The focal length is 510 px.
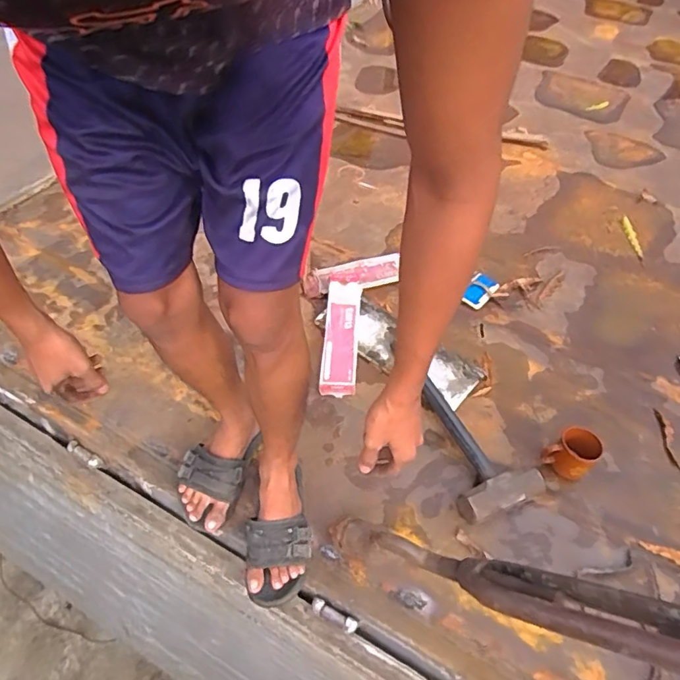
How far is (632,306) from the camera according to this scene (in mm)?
1312

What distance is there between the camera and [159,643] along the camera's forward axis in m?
1.309

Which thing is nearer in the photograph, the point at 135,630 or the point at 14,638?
the point at 135,630

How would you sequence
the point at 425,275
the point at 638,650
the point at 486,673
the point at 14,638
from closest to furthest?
the point at 425,275 → the point at 638,650 → the point at 486,673 → the point at 14,638

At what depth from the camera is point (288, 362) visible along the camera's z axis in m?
0.674

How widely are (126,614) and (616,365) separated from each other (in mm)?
1352

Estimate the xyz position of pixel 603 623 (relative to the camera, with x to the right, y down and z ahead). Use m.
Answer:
(0.294, 0.315, 0.572)

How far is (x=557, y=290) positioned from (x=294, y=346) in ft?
3.040

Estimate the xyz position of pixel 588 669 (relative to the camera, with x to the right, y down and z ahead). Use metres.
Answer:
(0.394, 0.522, 0.814)

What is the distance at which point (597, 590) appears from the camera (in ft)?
2.082

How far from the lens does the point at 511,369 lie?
1191 millimetres

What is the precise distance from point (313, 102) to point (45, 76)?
23.8cm

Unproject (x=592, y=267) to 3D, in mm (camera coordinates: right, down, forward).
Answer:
(675, -195, 1376)

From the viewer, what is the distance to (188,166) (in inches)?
21.02

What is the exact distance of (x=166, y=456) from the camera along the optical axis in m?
1.006

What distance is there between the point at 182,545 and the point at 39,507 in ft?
1.444

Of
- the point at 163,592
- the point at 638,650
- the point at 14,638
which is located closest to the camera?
the point at 638,650

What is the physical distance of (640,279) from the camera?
1.370 m

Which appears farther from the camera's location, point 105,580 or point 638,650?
point 105,580

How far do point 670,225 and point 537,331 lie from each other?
25.50 inches

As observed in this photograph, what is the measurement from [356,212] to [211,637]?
1136 millimetres

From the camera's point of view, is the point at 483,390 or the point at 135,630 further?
the point at 135,630

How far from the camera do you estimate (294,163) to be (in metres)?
0.492
